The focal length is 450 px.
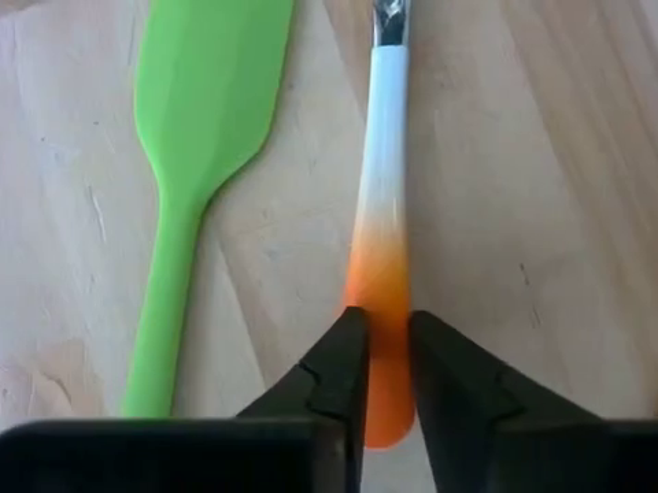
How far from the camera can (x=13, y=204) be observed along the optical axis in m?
0.11

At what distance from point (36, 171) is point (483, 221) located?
108mm

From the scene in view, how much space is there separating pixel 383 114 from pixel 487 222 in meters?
0.03

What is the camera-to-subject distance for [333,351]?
0.08 metres

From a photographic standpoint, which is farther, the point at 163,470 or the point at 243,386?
the point at 243,386

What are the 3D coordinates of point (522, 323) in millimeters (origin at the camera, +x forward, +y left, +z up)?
(101, -45, -18)

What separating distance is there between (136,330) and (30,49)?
7.1 centimetres

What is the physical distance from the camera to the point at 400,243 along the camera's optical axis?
3.84 inches

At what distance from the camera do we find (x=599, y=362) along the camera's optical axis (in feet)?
0.33

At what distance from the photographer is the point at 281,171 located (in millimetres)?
102

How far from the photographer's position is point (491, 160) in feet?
0.33

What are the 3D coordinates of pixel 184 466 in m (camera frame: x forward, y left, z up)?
(0.036, 0.012, -0.018)

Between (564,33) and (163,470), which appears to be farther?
(564,33)

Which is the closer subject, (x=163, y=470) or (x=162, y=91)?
(x=163, y=470)

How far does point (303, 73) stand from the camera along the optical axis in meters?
0.10

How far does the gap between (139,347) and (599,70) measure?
12.4 cm

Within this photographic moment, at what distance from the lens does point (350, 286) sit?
0.10 meters

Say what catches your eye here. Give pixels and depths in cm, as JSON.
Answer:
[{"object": "lime-green silicone spatula", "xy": [202, 152], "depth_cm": 10.3}, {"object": "steel blade", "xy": [380, 247], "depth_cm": 9.7}]
